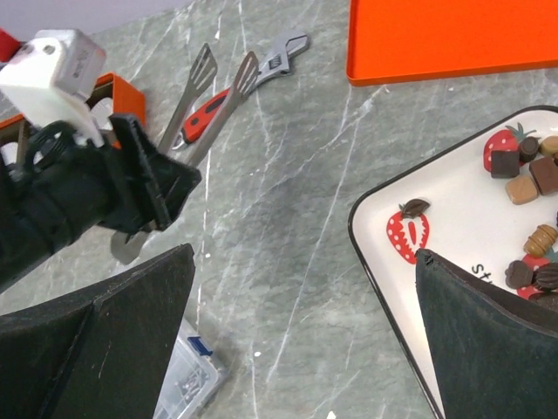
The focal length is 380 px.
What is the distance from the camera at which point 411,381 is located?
368mm

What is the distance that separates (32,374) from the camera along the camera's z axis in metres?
0.071

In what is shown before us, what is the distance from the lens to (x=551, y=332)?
64mm

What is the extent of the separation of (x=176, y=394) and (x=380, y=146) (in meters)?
0.373

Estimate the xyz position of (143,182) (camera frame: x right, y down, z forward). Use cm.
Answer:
(-10.6, -2.1, 31.0)

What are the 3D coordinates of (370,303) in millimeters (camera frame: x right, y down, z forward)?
(100, 102, 406)

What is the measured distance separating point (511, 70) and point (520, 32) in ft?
0.173

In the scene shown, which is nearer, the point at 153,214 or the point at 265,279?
the point at 153,214

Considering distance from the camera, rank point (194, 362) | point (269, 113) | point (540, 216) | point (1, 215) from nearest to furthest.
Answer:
point (1, 215)
point (540, 216)
point (194, 362)
point (269, 113)

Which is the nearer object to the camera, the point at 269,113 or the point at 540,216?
the point at 540,216

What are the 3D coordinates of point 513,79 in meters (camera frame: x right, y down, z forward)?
(0.269, -0.149, 0.406)

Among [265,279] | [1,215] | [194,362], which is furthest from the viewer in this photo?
[265,279]

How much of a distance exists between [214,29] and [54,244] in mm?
478

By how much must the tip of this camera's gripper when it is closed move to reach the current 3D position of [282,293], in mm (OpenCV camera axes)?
(-4, 82, 302)

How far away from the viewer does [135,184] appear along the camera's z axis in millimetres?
312

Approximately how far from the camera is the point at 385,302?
0.383 m

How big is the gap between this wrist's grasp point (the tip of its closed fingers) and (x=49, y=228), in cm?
19.5

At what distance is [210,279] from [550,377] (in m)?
0.462

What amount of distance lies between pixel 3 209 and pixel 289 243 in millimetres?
292

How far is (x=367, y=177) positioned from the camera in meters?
0.447

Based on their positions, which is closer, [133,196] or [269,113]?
[133,196]

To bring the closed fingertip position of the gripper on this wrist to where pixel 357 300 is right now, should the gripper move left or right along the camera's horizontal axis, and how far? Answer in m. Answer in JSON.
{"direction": "right", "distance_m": 0.079}

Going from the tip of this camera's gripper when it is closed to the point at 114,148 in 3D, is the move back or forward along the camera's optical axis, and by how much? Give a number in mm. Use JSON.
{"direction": "forward", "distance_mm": 142}

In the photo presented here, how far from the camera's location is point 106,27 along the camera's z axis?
0.735 m

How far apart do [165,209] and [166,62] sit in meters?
0.412

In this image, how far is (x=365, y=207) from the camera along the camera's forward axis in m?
0.425

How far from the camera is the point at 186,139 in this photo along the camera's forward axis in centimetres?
56.1
